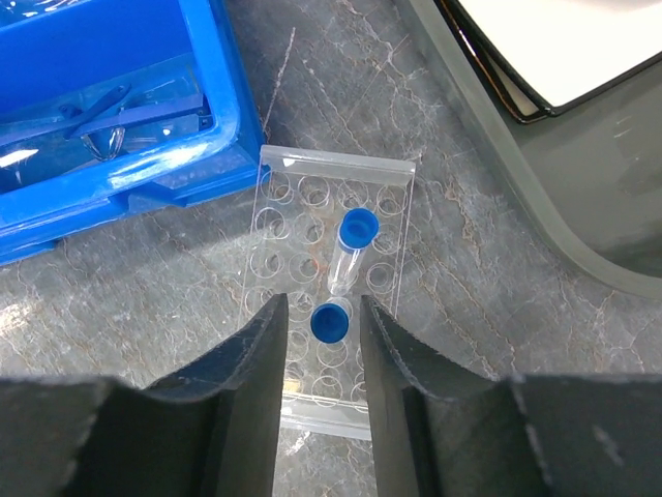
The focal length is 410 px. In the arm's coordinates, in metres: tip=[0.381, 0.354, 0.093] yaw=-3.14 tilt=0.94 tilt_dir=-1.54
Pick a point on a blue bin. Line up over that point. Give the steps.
Blue bin: pixel (88, 44)
Spot straight below the gripper: (323, 305)
Error right in the image ≈ -0.118 m
Error up in the image ≈ 0.125 m
Image right, in the arm's axes = (cos(yaw), sin(yaw)) = (cos(-3.14), sin(-3.14)) = (-1.000, -0.002)
Image up, in the arm's axes = (-sin(yaw), cos(yaw)) = (0.002, -1.000)
Move = error right · image right + error up · image up = -0.118 · (-1.000, -0.002) + 0.125 · (0.002, -1.000) = (0.118, -0.125) m
Goal = tip + move = (0.381, 0.354) + (0.118, -0.125) = (0.499, 0.229) m
Distance to move = √(0.118² + (-0.125)²) = 0.172 m
Lined up already (within 0.02 m)? 0.172 ≥ 0.02, so no
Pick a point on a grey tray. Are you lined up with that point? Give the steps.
Grey tray: pixel (582, 170)
Spot straight below the gripper: (323, 305)
Error right in the image ≈ 0.136 m
Error up in the image ≈ 0.067 m
Image right, in the arm's axes = (cos(yaw), sin(yaw)) = (cos(-3.14), sin(-3.14)) = (-1.000, -0.002)
Image up, in the arm's axes = (-sin(yaw), cos(yaw)) = (0.002, -1.000)
Move = error right · image right + error up · image up = 0.136 · (-1.000, -0.002) + 0.067 · (0.002, -1.000) = (-0.136, -0.067) m
Goal = tip + move = (0.381, 0.354) + (-0.136, -0.067) = (0.245, 0.287) m
Distance to move = √((-0.136)² + (-0.067)²) = 0.152 m
Lined up (within 0.02 m)? 0.152 ≥ 0.02, so no
